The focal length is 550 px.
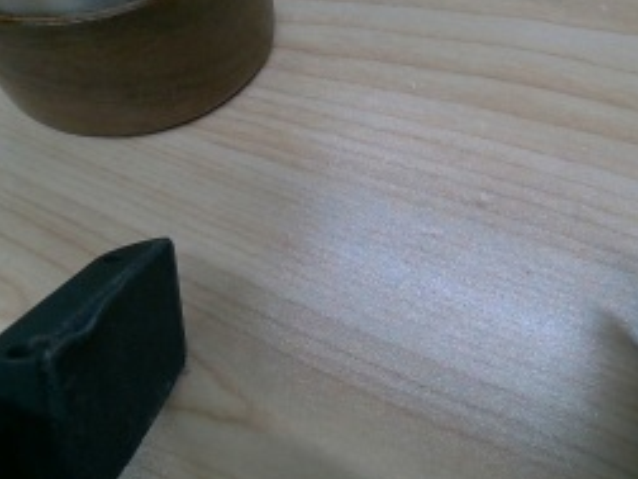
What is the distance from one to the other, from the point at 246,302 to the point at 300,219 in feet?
0.067

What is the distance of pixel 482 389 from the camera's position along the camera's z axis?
9.4cm

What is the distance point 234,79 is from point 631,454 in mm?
108

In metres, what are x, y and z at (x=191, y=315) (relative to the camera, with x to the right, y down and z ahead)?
(-0.024, 0.014, 0.106)

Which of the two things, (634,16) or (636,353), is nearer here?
(636,353)

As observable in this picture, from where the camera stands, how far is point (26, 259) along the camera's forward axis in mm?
114

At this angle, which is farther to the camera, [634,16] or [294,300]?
[634,16]

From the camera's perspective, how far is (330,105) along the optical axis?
0.127 m

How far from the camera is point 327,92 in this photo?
0.421 ft

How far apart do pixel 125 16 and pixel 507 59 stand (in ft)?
0.278

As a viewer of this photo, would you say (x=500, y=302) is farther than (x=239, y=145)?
No

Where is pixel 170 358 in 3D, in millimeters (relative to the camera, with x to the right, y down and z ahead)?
(-24, 19, 90)

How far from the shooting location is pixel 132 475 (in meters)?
0.093

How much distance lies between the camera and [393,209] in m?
0.113

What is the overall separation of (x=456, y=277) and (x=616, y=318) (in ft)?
0.101

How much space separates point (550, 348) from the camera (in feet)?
0.317

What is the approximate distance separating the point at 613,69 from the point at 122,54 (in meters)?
0.109

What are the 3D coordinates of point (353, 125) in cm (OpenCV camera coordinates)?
(0.8, -2.5, 12.3)

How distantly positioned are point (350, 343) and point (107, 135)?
0.234ft

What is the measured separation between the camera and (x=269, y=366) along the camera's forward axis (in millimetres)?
100

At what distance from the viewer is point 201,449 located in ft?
0.308
